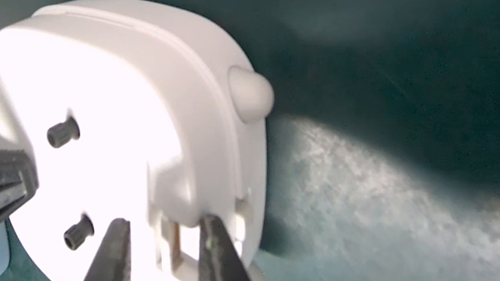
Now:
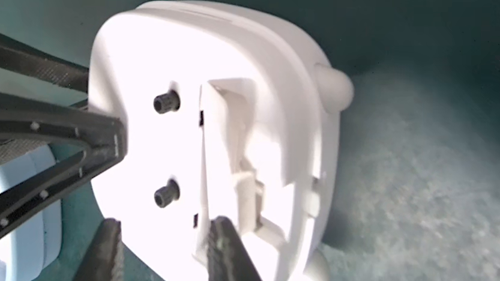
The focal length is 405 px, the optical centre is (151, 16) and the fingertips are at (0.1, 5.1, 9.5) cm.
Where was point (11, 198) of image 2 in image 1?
out of view
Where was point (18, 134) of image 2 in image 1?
out of view
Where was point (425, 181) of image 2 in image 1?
[361, 179]
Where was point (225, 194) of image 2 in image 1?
[139, 228]
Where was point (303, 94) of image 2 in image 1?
[214, 108]
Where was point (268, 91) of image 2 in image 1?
[168, 116]
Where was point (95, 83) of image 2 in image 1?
out of view
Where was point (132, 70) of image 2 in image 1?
[29, 94]
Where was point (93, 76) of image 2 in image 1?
out of view
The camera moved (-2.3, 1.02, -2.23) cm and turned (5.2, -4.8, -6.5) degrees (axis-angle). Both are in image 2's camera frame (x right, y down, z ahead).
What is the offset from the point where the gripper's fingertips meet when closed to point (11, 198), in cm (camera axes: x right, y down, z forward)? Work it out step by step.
Match in image 1: out of view, so can't triangulate
Estimated depth ≈ 14.3 cm
Right of the camera ≈ -5.0 cm
Down from the camera ≈ 6.0 cm
Offset = (right, down, depth) - fingertips = (-5.0, 6.0, 14.3) - (0.1, 5.1, 9.5) = (-5.1, 0.9, 4.8) cm
Between the fingers? no
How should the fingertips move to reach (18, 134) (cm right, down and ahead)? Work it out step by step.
Match in image 1: out of view, so can't triangulate
Estimated depth ≈ 13.4 cm
Right of the camera ≈ -4.4 cm
Down from the camera ≈ 3.7 cm
Offset = (right, down, depth) - fingertips = (-4.4, 3.7, 13.4) - (0.1, 5.1, 9.5) = (-4.5, -1.4, 3.9) cm
Between the fingers? no
